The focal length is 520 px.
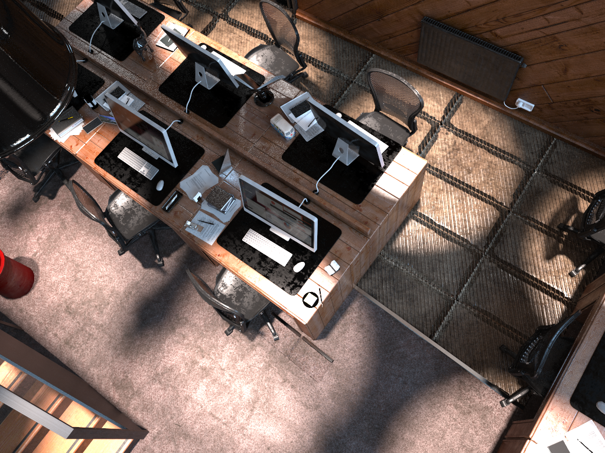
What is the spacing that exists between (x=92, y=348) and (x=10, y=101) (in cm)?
428

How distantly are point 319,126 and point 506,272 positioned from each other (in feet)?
7.09

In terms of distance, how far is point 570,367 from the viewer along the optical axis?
3730 millimetres

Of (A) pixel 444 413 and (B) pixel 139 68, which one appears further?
(B) pixel 139 68

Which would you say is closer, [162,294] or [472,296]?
[472,296]

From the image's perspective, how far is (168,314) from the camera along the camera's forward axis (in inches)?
197

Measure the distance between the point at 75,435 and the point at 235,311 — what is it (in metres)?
1.33

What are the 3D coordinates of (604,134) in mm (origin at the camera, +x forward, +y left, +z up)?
(4880, -2815, 861)

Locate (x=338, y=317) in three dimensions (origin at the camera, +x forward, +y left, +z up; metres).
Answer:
(4.80, -0.33, -0.83)

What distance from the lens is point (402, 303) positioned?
4.79m

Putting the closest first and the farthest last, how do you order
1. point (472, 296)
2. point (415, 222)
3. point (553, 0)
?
point (553, 0) → point (472, 296) → point (415, 222)

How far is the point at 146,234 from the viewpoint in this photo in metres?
5.35

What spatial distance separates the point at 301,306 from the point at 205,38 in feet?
9.66

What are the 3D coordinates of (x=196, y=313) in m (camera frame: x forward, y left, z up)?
(4.97, 1.01, -0.83)

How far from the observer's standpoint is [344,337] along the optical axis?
186 inches

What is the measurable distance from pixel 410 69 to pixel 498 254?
2.25m

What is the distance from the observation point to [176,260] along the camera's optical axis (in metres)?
5.20

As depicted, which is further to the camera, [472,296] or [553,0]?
[472,296]

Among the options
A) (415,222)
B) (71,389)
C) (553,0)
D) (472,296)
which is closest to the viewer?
(553,0)

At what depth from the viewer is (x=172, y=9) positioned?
5.89 metres

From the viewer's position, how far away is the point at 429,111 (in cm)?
551

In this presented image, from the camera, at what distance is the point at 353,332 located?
4734mm

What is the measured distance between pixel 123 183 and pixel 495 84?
3.64m
